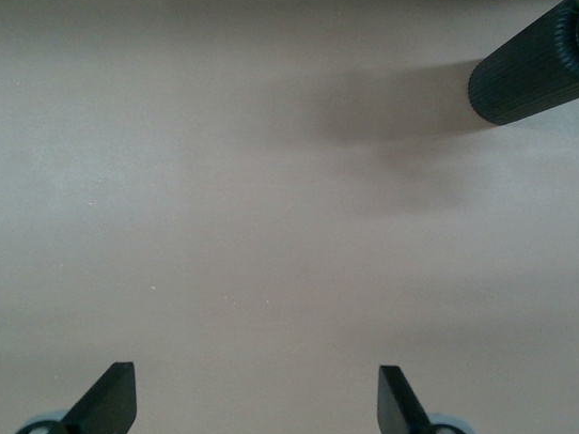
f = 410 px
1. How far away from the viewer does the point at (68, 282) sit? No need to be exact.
In this image, the depth of the point at (68, 282) is roughly 0.57 meters.
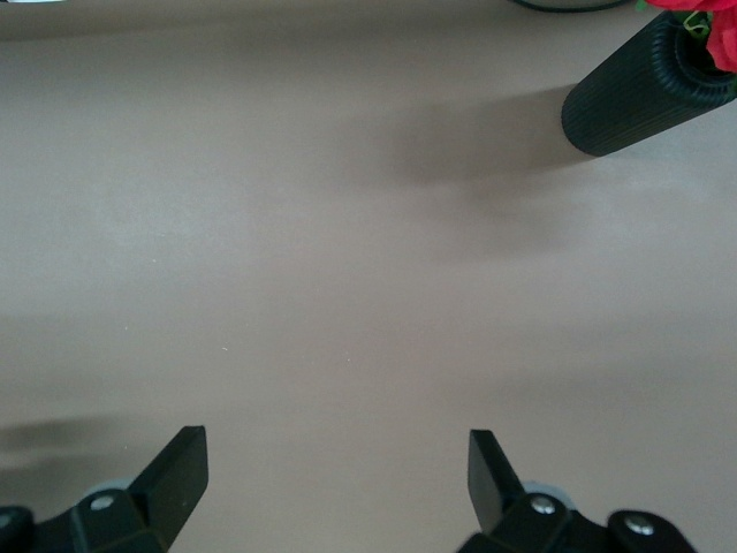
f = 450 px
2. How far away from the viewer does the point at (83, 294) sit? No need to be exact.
In this image, the depth of the point at (83, 294) is roughly 0.57 meters.
